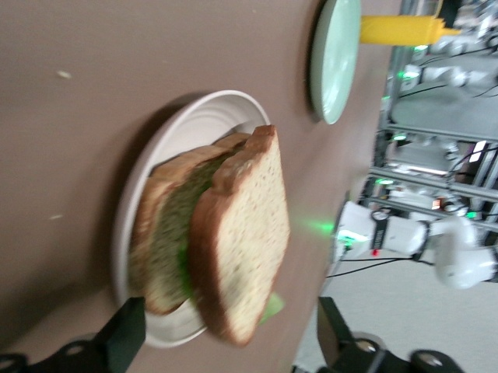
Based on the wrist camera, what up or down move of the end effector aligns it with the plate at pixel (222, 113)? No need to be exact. 12 cm up.
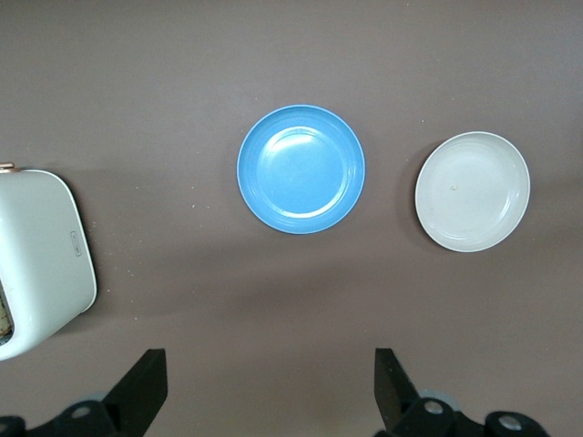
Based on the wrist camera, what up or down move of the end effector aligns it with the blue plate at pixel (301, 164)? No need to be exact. 12 cm up.
